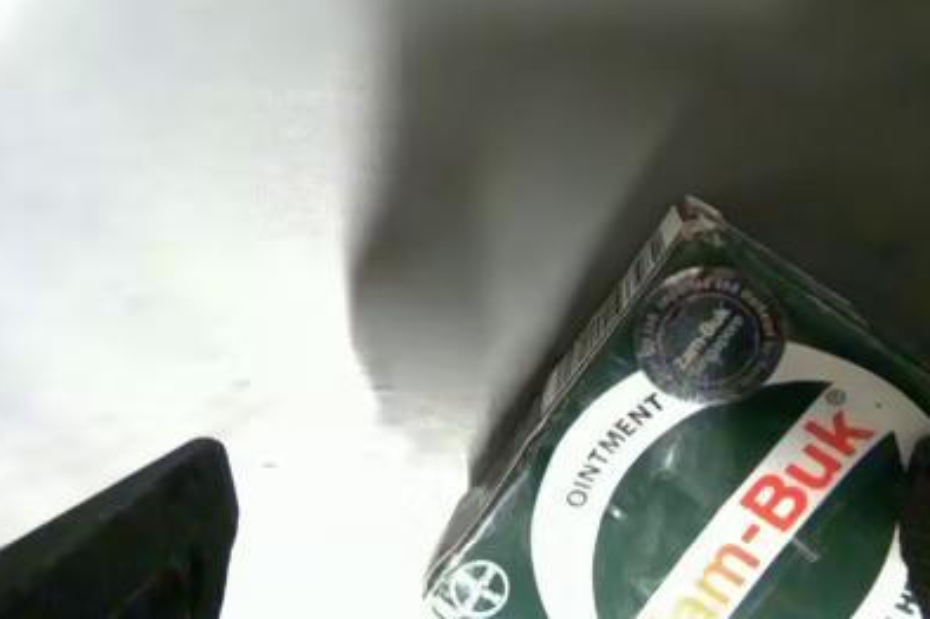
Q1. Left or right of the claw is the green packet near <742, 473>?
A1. Right for the green packet near <742, 473>.

